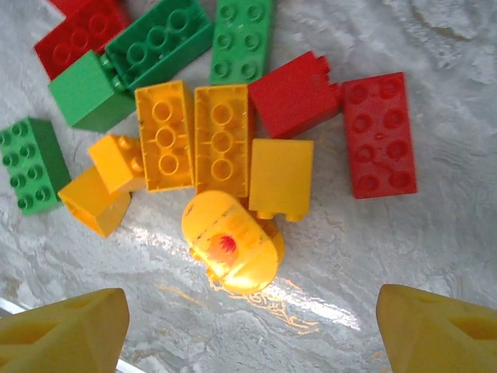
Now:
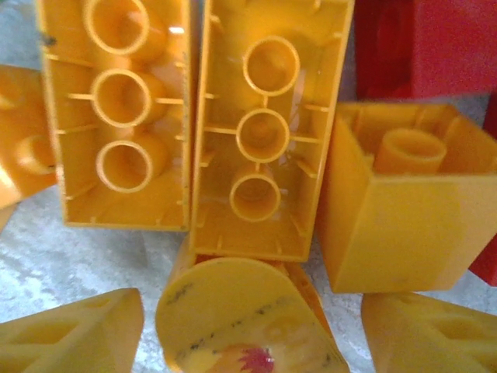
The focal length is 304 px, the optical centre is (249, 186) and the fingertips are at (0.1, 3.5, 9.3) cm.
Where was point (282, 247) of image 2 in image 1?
[236, 191]
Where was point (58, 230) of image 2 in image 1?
[147, 210]
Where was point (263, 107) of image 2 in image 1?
[221, 130]
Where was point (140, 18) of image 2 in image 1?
[172, 108]
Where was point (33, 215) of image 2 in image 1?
[137, 205]
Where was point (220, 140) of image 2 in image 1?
[208, 149]
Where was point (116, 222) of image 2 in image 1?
[166, 187]
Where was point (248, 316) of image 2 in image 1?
[219, 218]
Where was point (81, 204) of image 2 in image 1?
[153, 184]
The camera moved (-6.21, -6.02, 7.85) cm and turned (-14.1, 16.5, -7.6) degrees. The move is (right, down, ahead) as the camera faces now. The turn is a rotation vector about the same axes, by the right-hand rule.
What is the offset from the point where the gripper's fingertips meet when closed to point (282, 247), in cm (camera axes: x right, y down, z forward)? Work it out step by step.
Same point in image 1: (236, 191)
Lens distortion: small
Corrected for the turn = (236, 191) rotated by (14.1, -16.5, 7.6) degrees = (147, 105)
Disparity in y = 105 − 247 = -142 px
Pixels from centre = 105 − 186 = -81 px
Depth = (focal length × move down − pixels from centre × move ahead) / disparity = (304 × (-6.02) − (-81) × 7.85) / (-142) = (-1830.08 − (-635.85)) / (-142) = -1194.23 / (-142) = 8.4 cm
Right of the camera = (x − centre x) × depth / focal length = (282 − 249) × 8.4 / 304 = 0.9 cm
Down from the camera = (y − centre y) × depth / focal length = (247 − 186) × 8.4 / 304 = 1.7 cm
Offset = (right, down, depth) − fingertips = (0.9, 1.7, 8.4) − (0.1, 3.5, 9.3) = (0.8, -1.8, -0.9) cm
Between the fingers? no
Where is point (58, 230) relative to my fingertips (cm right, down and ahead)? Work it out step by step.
Same point in image 1: (147, 210)
Lens distortion: small
Corrected for the turn = (147, 210) rotated by (14.1, -16.5, 7.6) degrees = (35, 109)
Disparity in y = 109 − 230 = -121 px
Pixels from centre = 109 − 186 = -77 px
Depth = (focal length × move down − pixels from centre × move ahead) / disparity = (304 × (-6.02) − (-77) × 7.85) / (-121) = (-1830.08 − (-604.45)) / (-121) = -1225.63 / (-121) = 10.1 cm
Right of the camera = (x − centre x) × depth / focal length = (58 − 249) × 10.1 / 304 = -6.3 cm
Down from the camera = (y − centre y) × depth / focal length = (230 − 186) × 10.1 / 304 = 1.5 cm
Offset = (right, down, depth) − fingertips = (-6.3, 1.5, 10.1) − (0.1, 3.5, 9.3) = (-6.4, -2.0, 0.8) cm
Between the fingers? no
